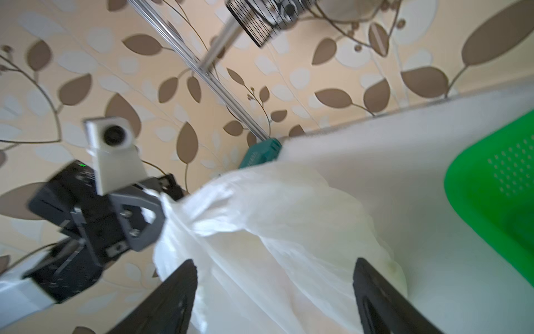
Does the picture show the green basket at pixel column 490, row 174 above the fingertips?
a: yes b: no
a
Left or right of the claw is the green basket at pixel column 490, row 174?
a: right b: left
a
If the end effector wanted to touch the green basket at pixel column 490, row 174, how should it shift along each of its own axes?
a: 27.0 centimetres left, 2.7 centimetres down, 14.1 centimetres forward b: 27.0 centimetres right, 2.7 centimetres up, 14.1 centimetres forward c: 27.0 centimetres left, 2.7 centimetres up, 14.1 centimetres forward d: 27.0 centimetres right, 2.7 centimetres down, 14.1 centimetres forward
d
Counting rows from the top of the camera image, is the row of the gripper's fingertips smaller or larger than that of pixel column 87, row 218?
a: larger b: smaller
a
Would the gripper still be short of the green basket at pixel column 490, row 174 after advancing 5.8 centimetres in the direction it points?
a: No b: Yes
b
